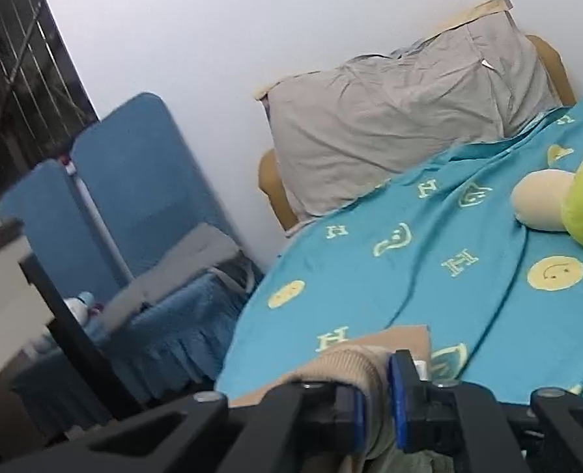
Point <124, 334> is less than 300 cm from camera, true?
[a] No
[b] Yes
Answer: b
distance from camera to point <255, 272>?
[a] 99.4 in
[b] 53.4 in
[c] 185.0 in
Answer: b
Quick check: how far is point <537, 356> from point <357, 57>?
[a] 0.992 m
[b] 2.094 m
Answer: a
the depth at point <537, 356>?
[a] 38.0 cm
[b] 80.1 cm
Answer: a
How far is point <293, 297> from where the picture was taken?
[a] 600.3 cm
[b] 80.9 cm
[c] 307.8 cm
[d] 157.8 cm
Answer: b
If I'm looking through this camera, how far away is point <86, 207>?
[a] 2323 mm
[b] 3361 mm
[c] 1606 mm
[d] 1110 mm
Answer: c
